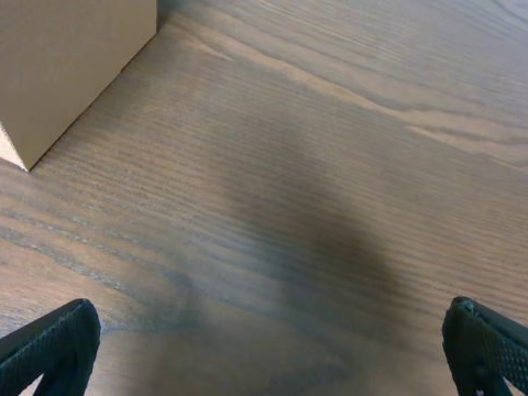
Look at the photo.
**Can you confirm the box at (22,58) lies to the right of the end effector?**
no

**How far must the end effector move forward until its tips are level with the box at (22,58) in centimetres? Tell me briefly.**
About 8.9 centimetres.

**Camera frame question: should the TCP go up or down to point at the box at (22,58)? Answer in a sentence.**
I'd say up.

